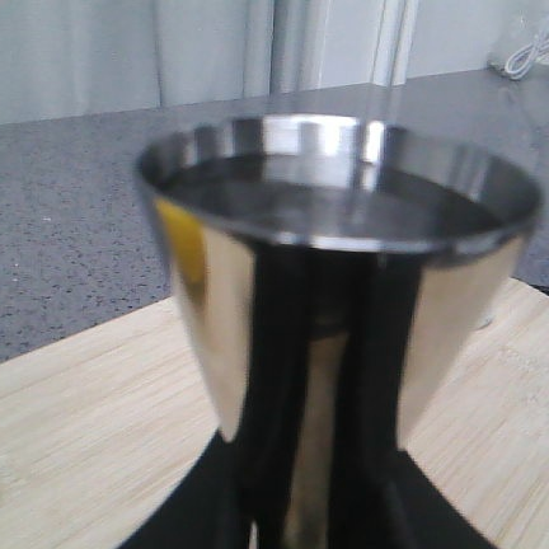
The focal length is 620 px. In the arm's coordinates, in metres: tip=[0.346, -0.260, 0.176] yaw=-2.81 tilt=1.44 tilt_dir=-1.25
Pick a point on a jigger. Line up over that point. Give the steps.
Jigger: at (339, 248)
Going straight down, the gripper lands at: (303, 457)
Gap right in the picture ~ -0.004 m
Gap up in the picture ~ -0.036 m, after correcting for the viewing angle (in raw pixels, the point is above the landing spot)
Picture right, in the arm's axes = (cos(yaw), sin(yaw)) = (cos(-2.81), sin(-2.81)) = (-0.946, -0.326)
Picture up, in the arm's axes = (-sin(yaw), cos(yaw)) = (0.326, -0.946)
Move = gap right * picture right + gap up * picture up = -0.004 * (-0.946, -0.326) + (-0.036) * (0.326, -0.946) = (-0.008, 0.035) m
Target = tip + move = (0.346, -0.260) + (-0.008, 0.035) = (0.338, -0.225) m
Distance to move = sqrt((-0.008)**2 + 0.035**2) = 0.036 m
Lined up to begin with (within 0.02 m)? 0.036 >= 0.02, so no
